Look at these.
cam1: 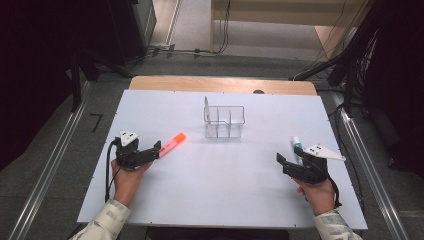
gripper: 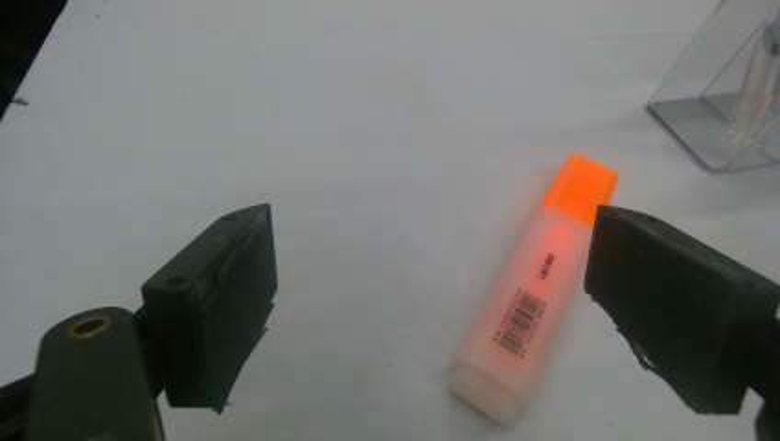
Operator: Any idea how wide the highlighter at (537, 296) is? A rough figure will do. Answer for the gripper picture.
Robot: 2 cm
